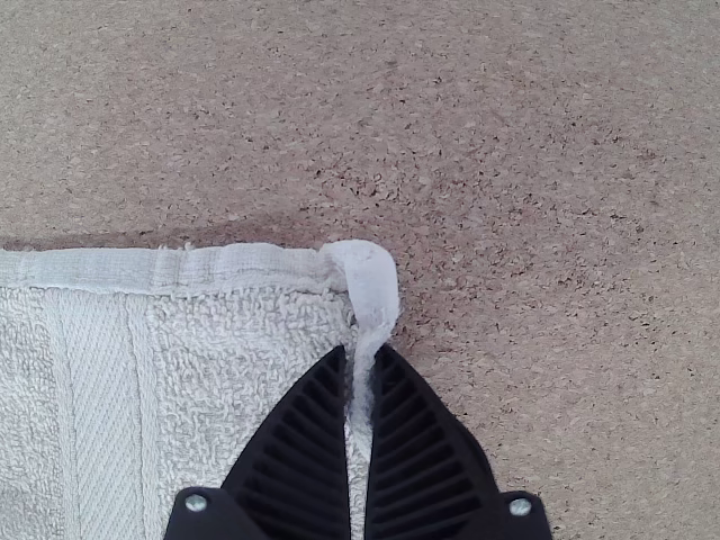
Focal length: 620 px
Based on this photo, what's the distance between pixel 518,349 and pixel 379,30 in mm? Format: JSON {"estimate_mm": 74}
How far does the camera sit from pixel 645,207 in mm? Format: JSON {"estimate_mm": 124}
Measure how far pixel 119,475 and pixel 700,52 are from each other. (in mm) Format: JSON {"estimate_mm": 174}
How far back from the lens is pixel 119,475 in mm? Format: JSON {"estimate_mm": 128}
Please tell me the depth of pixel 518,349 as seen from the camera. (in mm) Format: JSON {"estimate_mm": 125}
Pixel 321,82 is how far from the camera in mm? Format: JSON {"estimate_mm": 124}
